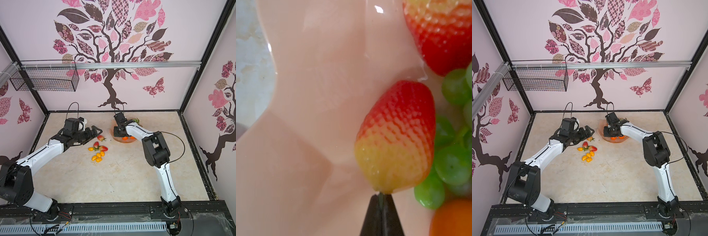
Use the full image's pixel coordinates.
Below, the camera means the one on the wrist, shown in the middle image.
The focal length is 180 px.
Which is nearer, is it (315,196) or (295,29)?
(295,29)

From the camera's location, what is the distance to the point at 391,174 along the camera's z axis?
0.084m

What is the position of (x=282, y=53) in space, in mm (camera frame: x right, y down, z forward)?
(-35, -31, 94)

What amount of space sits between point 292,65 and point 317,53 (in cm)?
1.4

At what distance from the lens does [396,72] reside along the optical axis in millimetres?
113

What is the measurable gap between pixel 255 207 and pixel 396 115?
0.274ft

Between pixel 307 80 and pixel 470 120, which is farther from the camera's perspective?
pixel 307 80

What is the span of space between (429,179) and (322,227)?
6.8 cm

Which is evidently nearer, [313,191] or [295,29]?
[295,29]

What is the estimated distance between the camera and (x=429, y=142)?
0.280 feet

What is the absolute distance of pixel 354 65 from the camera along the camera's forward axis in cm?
11.0

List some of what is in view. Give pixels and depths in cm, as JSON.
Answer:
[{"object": "fruit bowl", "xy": [301, 89], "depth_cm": 10.3}, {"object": "strawberry", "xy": [395, 139], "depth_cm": 8.4}]

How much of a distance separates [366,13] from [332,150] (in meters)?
0.080

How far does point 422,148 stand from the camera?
8.4cm

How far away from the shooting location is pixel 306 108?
0.107 meters

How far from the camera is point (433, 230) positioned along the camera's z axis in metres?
0.098

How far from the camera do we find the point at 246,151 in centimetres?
9.8

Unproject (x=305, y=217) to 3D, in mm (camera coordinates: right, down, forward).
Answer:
(-27, 53, 109)
